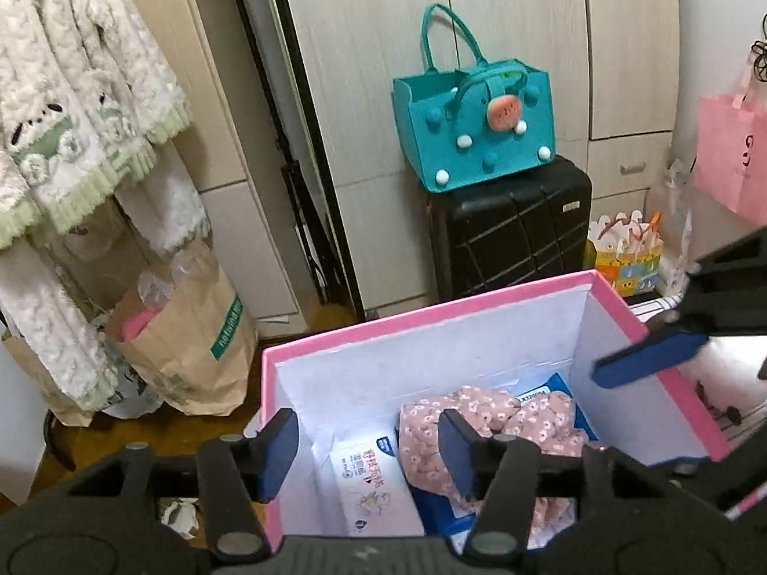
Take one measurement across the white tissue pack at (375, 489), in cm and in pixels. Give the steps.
Real span ≈ 4.2 cm
Edges: (339, 499), (405, 481)
Span in pixels = √((405 - 339)² + (499 - 481)²) = 68 px
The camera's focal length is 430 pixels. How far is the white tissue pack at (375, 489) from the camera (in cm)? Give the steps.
Distance from the camera = focal length · real span / span in pixels = 430 · 4.2 / 68 = 26.6 cm
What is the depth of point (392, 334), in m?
0.240
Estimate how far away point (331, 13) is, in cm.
68.0
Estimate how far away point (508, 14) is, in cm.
71.6
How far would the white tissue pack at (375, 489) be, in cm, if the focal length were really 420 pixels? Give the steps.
Distance from the camera = focal length · real span / span in pixels = 420 · 4.2 / 68 = 25.9 cm
